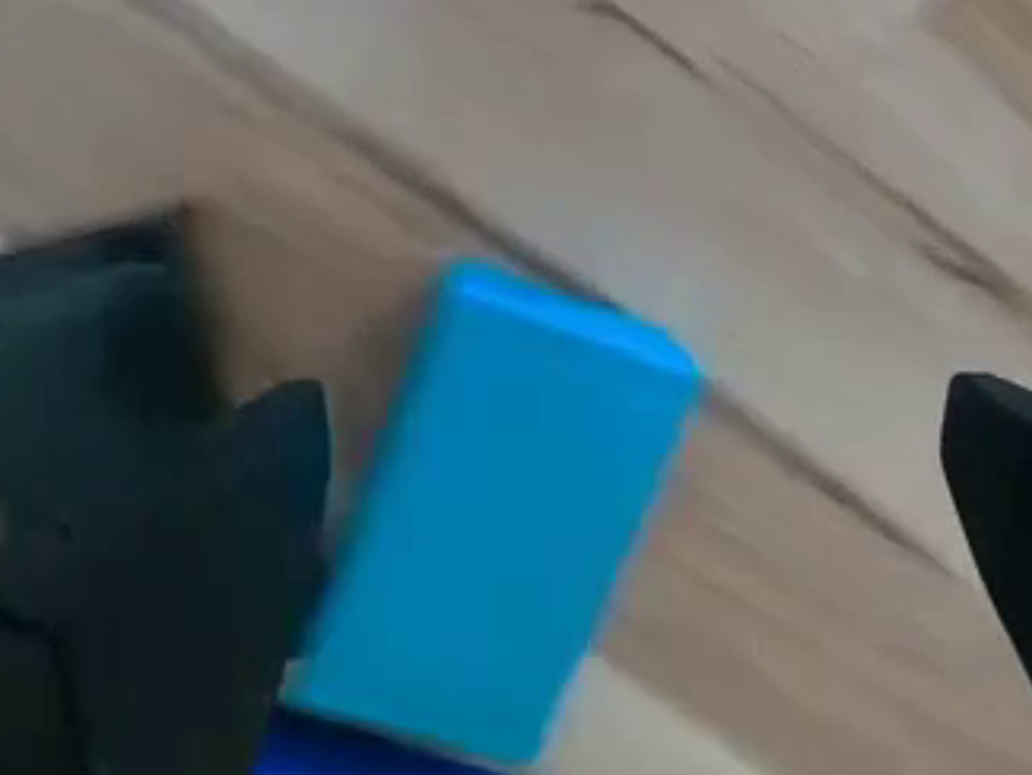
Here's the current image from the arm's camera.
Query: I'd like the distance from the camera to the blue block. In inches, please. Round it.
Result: Estimated at 5 inches.
